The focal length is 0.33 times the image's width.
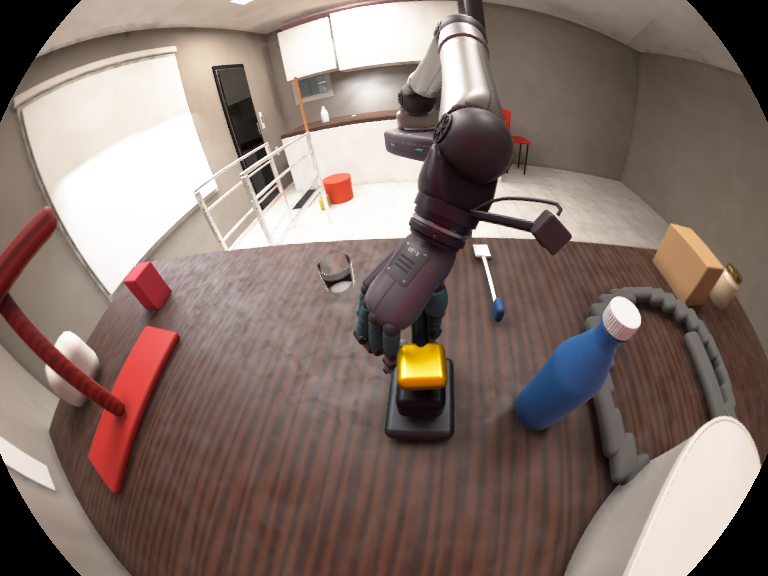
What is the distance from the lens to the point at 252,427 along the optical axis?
12.39 inches

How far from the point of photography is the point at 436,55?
0.360 metres

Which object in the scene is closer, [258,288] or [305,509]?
[305,509]

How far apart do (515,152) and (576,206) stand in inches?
59.73

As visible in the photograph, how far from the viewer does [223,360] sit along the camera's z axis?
1.342 ft

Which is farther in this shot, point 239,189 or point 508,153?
point 239,189

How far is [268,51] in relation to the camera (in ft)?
7.729

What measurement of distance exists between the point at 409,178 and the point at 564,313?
3.029m

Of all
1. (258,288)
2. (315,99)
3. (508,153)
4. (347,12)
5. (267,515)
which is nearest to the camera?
(508,153)

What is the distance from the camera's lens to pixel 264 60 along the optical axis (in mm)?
2351

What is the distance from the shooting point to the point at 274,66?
257.9cm

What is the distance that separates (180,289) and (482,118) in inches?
33.15

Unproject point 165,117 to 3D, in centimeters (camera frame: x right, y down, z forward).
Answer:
(-190.0, -148.3, 122.8)

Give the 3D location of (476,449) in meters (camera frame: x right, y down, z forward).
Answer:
(0.121, 0.210, 0.266)

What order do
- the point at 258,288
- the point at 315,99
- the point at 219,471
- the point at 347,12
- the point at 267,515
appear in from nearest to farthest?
the point at 267,515, the point at 219,471, the point at 258,288, the point at 347,12, the point at 315,99

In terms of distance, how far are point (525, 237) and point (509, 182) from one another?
1349mm

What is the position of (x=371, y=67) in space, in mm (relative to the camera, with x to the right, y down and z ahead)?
(-174, -3067, 2559)

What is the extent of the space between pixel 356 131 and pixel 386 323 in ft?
10.216

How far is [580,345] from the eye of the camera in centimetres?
17.6

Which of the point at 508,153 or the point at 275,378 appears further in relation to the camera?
the point at 275,378

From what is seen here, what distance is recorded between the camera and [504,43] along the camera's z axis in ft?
6.684

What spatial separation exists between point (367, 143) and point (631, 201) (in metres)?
4.173

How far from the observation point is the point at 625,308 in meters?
0.135
